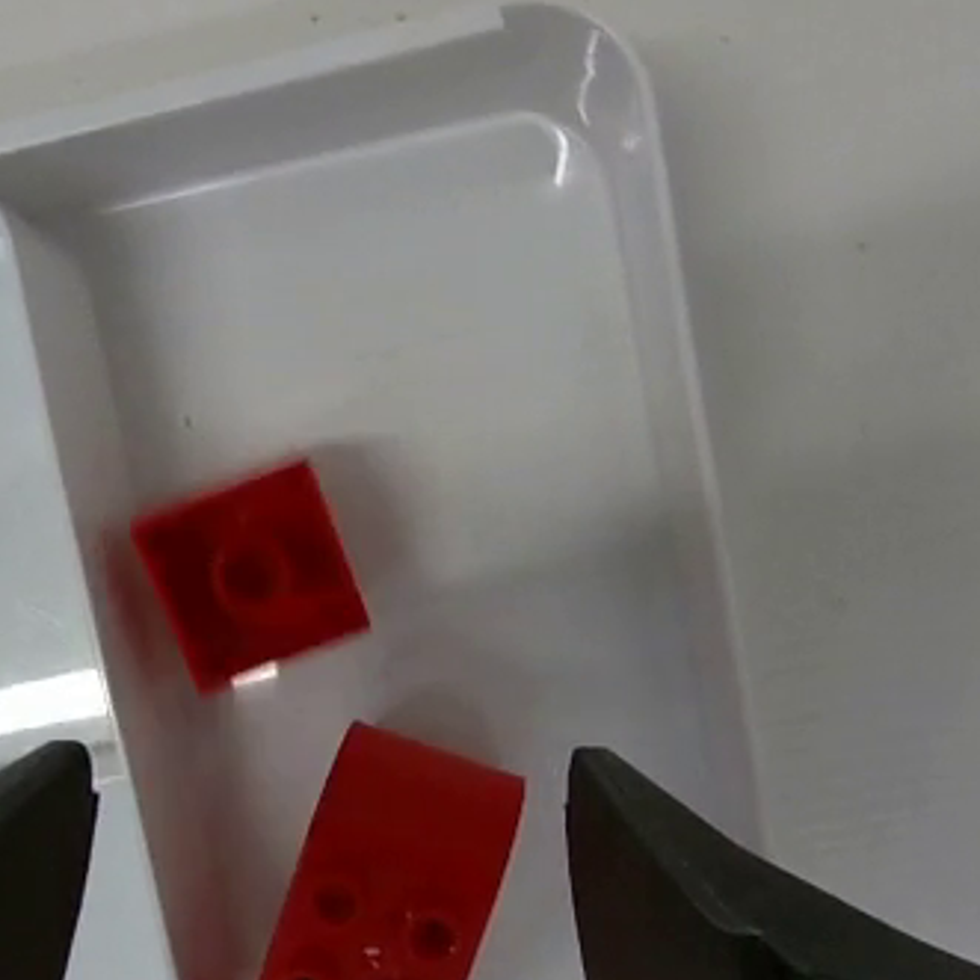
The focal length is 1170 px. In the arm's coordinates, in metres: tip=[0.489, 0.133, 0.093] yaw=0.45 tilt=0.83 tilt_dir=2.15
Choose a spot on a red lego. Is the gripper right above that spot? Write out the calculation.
Red lego: at (413, 827)
Going straight down, the gripper lands at: (373, 728)
Error right in the picture ≈ 0.007 m
Error up in the picture ≈ -0.015 m
Picture right, in the arm's axes = (cos(yaw), sin(yaw)) = (cos(0.45), sin(0.45)) = (0.900, 0.435)
Picture up, in the arm's axes = (-sin(yaw), cos(yaw)) = (-0.435, 0.900)
Move = error right × picture right + error up × picture up = 0.007 × (0.900, 0.435) + (-0.015) × (-0.435, 0.900) = (0.013, -0.010) m
Target = tip + move = (0.489, 0.133) + (0.013, -0.010) = (0.502, 0.123) m
Distance to move = √(0.013² + (-0.010)²) = 0.016 m
Lined up (within 0.02 m)? 0.016 < 0.02, so yes
